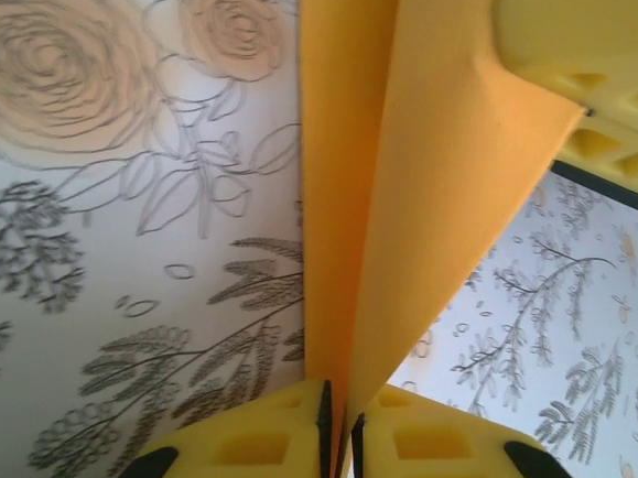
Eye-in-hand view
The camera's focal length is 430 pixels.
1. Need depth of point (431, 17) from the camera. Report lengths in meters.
0.078 m
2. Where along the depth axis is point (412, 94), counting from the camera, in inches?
3.1 in
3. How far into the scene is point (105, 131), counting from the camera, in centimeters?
8.5 cm
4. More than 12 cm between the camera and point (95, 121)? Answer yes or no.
no
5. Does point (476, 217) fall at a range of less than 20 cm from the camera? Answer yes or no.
yes
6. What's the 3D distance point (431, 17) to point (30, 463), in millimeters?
103 mm
